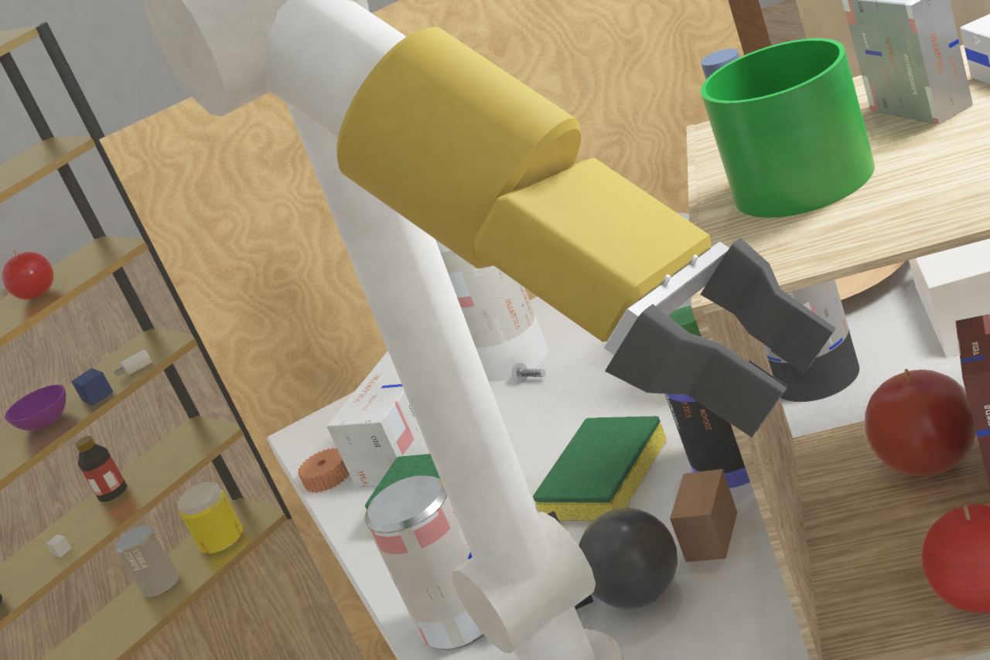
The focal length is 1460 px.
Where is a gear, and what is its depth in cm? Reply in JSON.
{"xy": [323, 471], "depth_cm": 138.7}
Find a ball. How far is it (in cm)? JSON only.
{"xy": [629, 557], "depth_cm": 103.1}
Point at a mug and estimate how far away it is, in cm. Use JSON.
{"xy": [789, 128], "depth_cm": 84.8}
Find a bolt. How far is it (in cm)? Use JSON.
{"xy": [524, 372], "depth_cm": 143.0}
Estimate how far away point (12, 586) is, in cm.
239.4
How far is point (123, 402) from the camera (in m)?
3.454
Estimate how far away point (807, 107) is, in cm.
84.4
